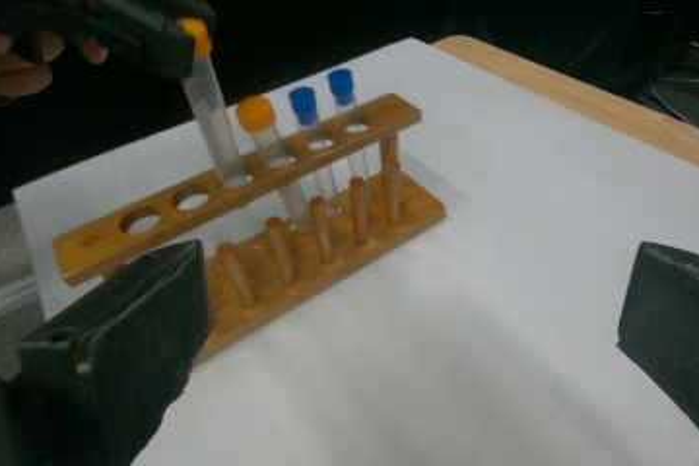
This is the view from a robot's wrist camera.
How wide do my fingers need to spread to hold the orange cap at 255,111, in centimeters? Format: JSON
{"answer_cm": 2}
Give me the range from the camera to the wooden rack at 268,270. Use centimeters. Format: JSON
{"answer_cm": 30}
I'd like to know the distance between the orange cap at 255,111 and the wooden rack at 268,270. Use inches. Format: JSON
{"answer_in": 4}
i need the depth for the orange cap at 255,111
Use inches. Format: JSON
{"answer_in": 9}
